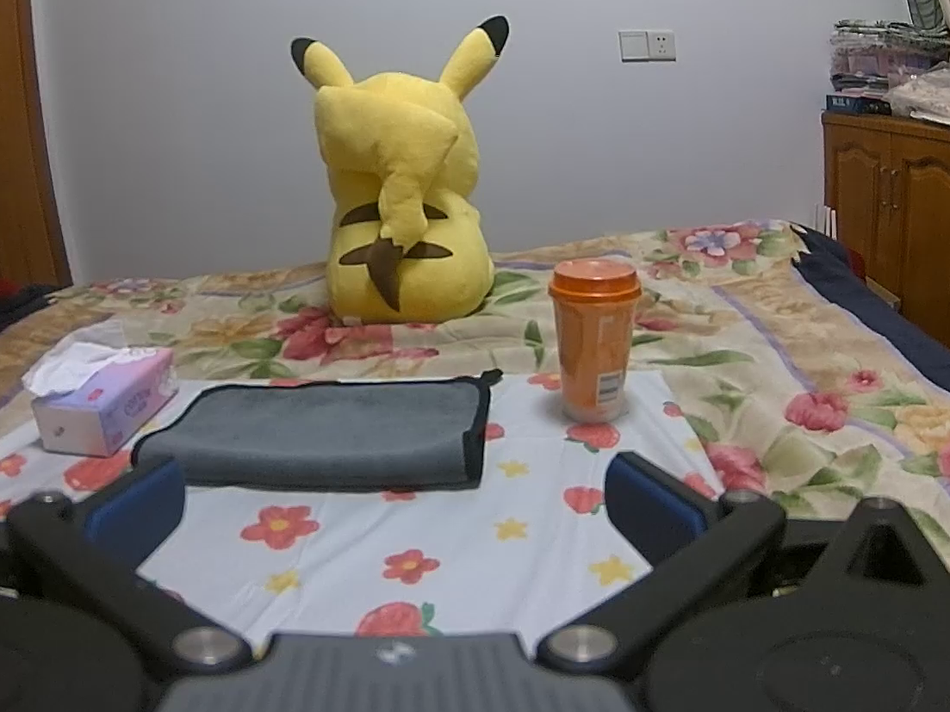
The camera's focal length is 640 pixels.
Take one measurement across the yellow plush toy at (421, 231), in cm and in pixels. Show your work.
True size: about 35.9 cm
Opposite edges: (403, 74), (432, 322)
Size in pixels = sqrt((432 - 403)^2 + (322 - 74)^2) = 250 px
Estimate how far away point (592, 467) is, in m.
0.478
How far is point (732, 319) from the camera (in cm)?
77.2
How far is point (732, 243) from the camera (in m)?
1.022
